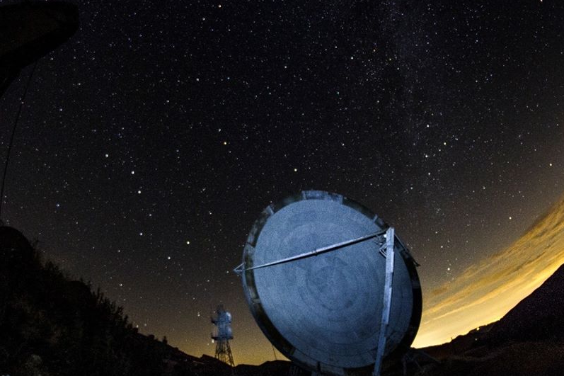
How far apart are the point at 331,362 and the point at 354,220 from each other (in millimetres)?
4886

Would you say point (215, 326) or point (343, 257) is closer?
point (343, 257)

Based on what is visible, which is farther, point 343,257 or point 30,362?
point 343,257

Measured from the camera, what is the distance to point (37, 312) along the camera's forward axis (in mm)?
8631

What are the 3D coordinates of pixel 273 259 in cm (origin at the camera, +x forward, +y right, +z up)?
(1386, -27, -231)

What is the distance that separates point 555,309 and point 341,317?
10802 millimetres

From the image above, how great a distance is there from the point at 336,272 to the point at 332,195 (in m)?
2.76

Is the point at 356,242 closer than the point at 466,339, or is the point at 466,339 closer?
the point at 356,242

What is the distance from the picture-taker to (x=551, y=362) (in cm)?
1055

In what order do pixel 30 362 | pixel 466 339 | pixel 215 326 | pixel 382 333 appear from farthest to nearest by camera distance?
pixel 215 326, pixel 466 339, pixel 382 333, pixel 30 362

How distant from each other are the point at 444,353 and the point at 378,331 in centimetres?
1145

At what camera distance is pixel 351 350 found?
13.8m

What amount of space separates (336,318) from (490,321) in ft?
61.1

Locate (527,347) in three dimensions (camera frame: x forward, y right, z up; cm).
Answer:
(1290, 718, -468)

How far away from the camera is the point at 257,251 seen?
45.0 ft

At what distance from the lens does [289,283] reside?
45.6 feet

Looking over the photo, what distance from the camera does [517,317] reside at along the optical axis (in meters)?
20.8

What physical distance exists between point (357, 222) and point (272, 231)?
3.29 m

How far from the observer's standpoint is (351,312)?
1432cm

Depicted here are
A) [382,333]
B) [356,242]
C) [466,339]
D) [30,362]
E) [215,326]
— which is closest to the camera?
[30,362]

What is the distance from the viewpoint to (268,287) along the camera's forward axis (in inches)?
532

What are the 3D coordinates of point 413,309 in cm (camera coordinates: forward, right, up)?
(1518, 458, -423)

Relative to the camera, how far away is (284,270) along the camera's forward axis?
46.0 ft
